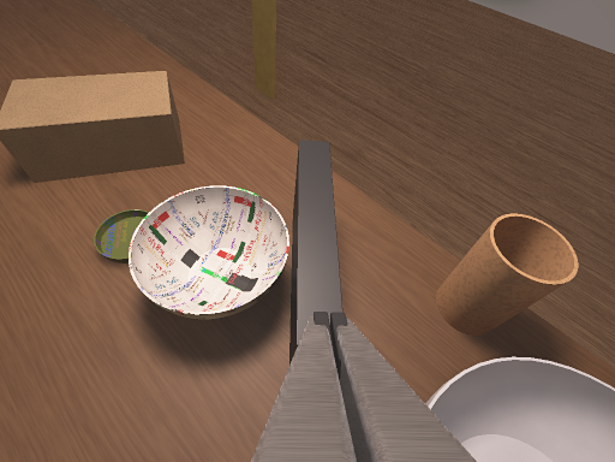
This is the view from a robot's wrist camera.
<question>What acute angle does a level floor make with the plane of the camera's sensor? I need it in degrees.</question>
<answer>38 degrees</answer>
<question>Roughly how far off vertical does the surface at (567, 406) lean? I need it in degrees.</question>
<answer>30 degrees</answer>
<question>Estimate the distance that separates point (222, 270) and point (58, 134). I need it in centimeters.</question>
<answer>23.4 cm</answer>
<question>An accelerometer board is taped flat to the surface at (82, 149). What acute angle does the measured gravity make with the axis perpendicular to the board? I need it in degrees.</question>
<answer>90 degrees</answer>
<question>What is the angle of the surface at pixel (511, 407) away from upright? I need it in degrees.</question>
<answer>48 degrees</answer>
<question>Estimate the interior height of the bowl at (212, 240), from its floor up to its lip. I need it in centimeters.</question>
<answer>5.7 cm</answer>
